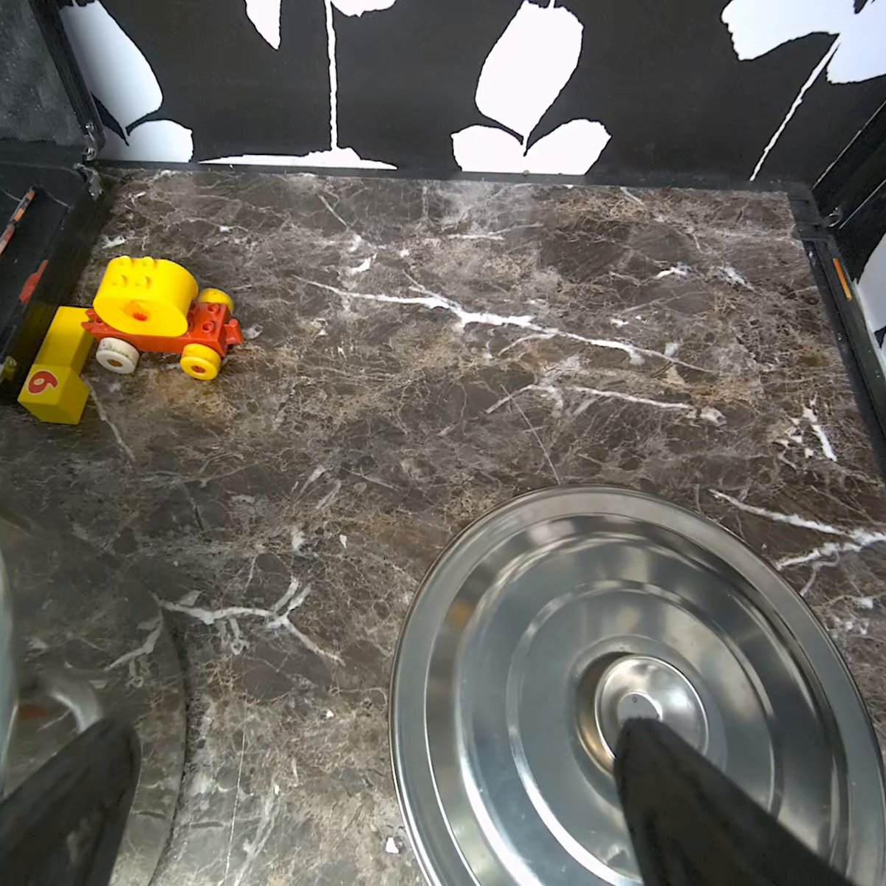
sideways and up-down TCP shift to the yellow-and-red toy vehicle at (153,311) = Left: 0.15 m, up: 0.02 m
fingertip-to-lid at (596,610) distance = 0.24 m
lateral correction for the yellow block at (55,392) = Left
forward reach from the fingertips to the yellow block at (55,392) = 0.26 m
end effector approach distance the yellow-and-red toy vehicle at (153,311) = 0.28 m
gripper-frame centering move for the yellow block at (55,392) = Left: 0.22 m, down: 0.03 m
